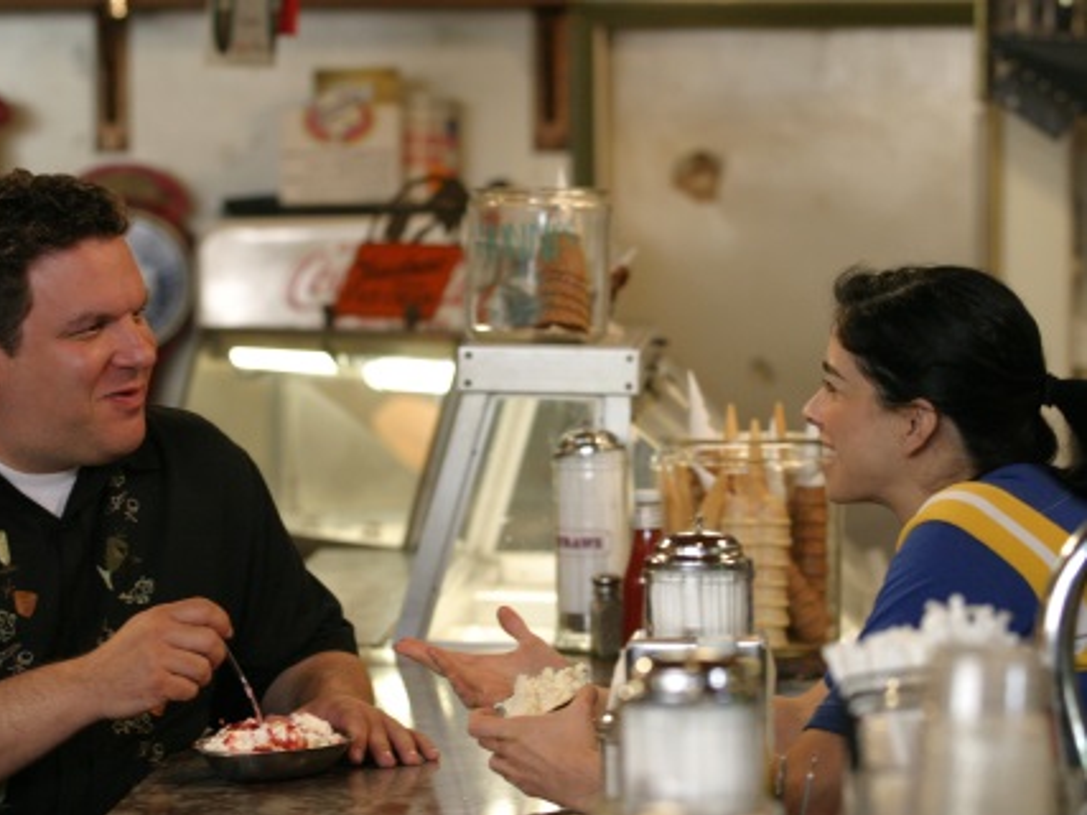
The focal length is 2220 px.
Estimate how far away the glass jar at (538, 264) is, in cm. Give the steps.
Opposite edges: (538, 189), (538, 340)
Physical size ≈ 27.3 cm
Size in pixels = 340 - 189 = 151 px
Distance = focal length × physical size / size in pixels = 2220 × 27.3 / 151 = 401.4 cm
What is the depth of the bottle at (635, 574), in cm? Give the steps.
Opposite edges: (646, 488), (627, 641)
Physical size ≈ 25.3 cm
Size in pixels = √((646 - 627)² + (641 - 488)²) = 154 px
Distance = focal length × physical size / size in pixels = 2220 × 25.3 / 154 = 364.7 cm
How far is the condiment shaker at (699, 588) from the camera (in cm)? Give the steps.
Opposite edges: (697, 524), (697, 636)
Physical size ≈ 13.2 cm
Size in pixels = 636 - 524 = 112 px
Distance = focal length × physical size / size in pixels = 2220 × 13.2 / 112 = 261.6 cm
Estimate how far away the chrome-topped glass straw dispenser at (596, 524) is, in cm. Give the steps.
Opposite edges: (584, 427), (587, 651)
Physical size ≈ 38.3 cm
Size in pixels = √((587 - 584)² + (651 - 427)²) = 224 px
Distance = focal length × physical size / size in pixels = 2220 × 38.3 / 224 = 379.6 cm
